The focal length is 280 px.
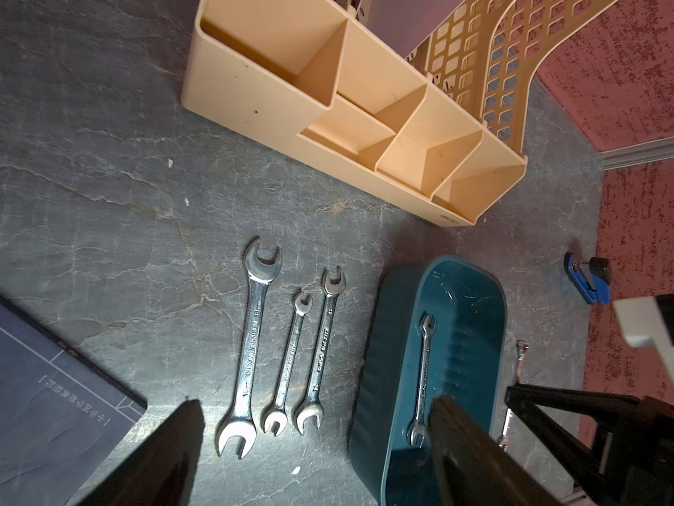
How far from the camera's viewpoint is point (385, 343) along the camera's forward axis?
0.29 meters

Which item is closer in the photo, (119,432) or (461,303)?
(119,432)

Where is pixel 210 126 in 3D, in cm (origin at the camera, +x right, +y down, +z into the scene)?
(-10.4, -9.7, 22.5)

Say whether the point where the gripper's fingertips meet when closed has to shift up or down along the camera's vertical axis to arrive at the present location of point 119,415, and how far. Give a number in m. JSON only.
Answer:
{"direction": "down", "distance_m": 0.055}

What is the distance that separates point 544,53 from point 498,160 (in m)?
0.12

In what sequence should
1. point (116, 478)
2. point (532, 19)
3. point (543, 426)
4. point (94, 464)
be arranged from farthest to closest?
point (532, 19)
point (543, 426)
point (94, 464)
point (116, 478)

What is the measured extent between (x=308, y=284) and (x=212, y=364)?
10.7cm

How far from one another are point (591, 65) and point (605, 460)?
24.46 inches

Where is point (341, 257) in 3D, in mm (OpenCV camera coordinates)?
(4, 5, 300)

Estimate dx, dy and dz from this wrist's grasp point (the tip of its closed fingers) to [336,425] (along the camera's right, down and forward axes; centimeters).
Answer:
(0.5, 11.8, 20.2)

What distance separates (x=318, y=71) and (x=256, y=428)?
28.0 centimetres

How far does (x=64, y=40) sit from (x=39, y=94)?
0.125 ft

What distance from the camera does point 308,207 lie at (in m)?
0.28

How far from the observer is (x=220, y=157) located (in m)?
0.23

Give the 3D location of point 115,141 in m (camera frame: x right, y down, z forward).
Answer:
(-0.157, -0.074, 0.189)

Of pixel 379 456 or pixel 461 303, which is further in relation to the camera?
pixel 461 303

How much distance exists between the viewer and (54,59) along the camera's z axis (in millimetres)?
170

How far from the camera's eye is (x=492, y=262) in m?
0.47

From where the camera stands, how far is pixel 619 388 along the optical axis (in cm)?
64.4

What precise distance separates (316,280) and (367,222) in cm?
8.7

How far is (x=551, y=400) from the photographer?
0.25 m

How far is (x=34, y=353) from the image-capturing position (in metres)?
0.16

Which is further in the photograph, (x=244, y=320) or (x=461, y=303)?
(x=461, y=303)

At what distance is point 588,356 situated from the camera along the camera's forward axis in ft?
2.27

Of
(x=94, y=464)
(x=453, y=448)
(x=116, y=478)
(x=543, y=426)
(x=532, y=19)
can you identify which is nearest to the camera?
(x=116, y=478)

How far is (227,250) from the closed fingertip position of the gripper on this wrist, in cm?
17.1

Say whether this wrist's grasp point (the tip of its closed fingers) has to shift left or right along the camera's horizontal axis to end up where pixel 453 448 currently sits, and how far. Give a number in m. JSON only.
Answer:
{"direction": "right", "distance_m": 0.039}
